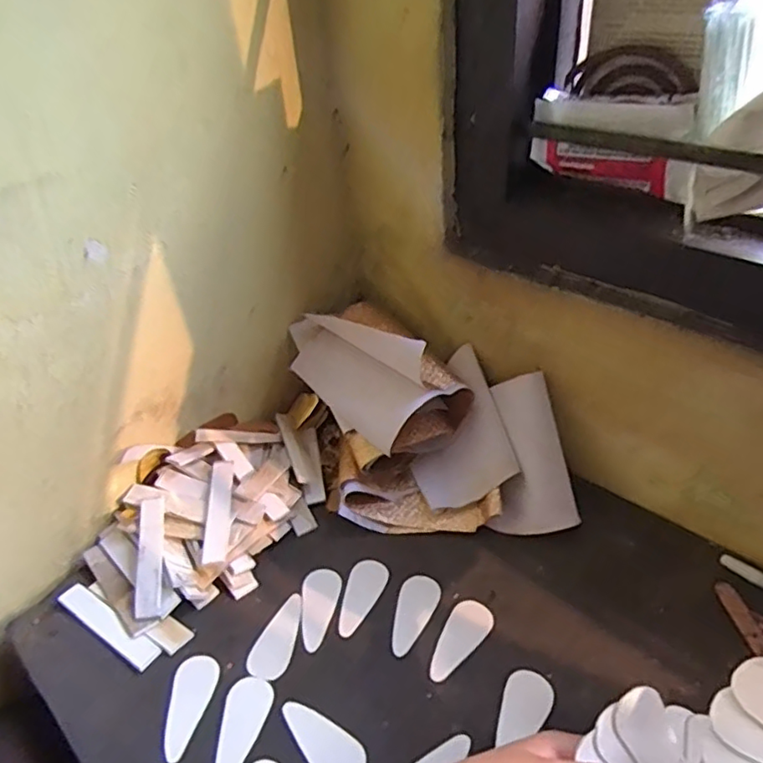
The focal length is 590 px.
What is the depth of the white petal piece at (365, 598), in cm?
49.2
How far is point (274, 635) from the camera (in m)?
0.470
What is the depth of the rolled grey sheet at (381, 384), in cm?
60.4
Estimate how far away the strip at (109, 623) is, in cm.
47.9
